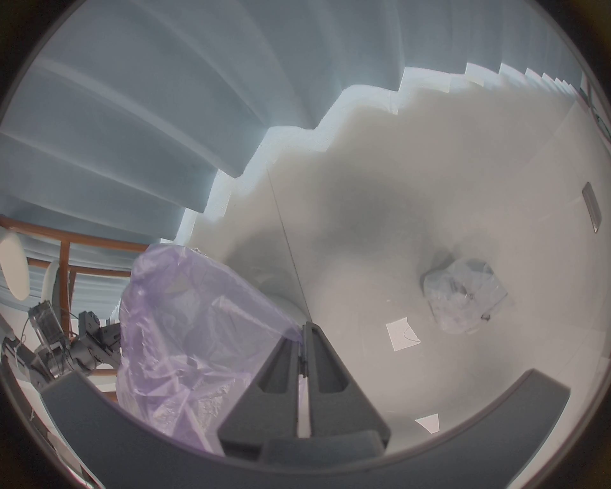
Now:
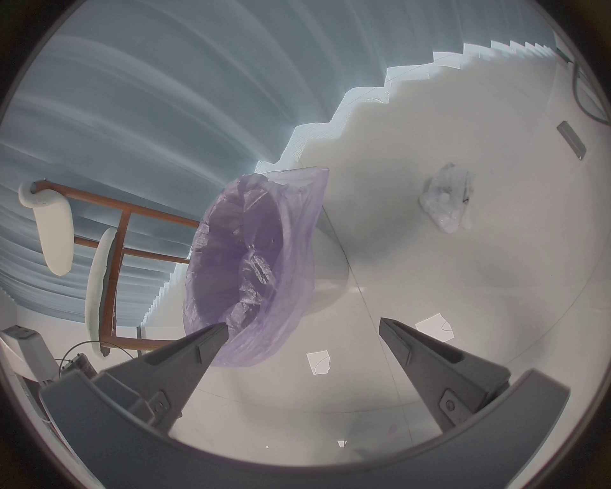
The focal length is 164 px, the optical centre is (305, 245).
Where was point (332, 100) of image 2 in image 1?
[323, 98]
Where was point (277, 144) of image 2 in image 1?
[239, 154]
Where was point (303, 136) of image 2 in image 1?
[278, 142]
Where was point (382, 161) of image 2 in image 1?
[382, 206]
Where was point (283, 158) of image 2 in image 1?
[248, 171]
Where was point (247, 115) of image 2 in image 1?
[195, 114]
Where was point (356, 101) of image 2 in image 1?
[356, 103]
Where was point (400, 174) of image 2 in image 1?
[404, 235]
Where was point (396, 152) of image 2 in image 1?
[403, 196]
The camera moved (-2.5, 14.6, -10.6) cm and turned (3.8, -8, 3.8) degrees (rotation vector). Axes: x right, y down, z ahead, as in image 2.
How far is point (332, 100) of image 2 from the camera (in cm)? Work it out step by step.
In image 1: (323, 98)
Lens distortion: too large to triangulate
Depth ~ 39.1 cm
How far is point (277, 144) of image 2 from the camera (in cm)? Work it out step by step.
In image 1: (239, 154)
Lens distortion: too large to triangulate
Depth ~ 47.4 cm
